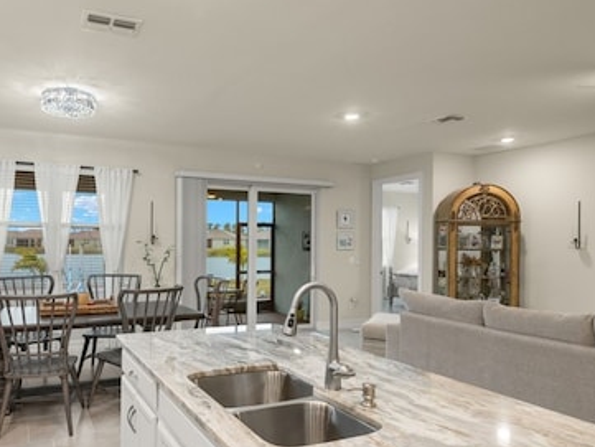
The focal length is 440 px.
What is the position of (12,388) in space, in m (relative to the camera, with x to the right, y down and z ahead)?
(-2.11, 1.22, 2.86)

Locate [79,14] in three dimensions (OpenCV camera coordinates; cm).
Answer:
(-125, -120, 242)

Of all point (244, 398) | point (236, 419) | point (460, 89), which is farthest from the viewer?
point (460, 89)

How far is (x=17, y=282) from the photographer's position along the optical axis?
14.8 ft

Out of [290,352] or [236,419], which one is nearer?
[236,419]

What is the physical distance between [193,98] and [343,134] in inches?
84.9

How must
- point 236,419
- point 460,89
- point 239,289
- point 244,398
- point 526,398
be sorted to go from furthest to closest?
point 239,289
point 460,89
point 526,398
point 244,398
point 236,419

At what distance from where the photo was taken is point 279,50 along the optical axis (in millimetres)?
3132

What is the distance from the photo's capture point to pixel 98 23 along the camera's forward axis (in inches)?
99.4

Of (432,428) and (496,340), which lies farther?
(496,340)

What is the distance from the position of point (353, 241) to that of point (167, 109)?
4.04 m

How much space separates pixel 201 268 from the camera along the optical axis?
19.2 ft

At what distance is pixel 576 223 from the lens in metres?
6.17

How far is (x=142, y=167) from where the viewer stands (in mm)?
5504

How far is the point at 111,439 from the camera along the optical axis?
109 inches

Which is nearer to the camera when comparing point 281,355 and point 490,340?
point 281,355

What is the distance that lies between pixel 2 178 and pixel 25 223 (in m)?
0.56

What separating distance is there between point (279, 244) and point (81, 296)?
3.65 m

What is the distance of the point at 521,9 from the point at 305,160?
14.2 feet

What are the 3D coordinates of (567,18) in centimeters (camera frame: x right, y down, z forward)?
(149, -116, 299)

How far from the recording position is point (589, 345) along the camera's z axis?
8.97 feet

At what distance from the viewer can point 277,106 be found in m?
4.36

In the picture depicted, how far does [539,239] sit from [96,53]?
232 inches
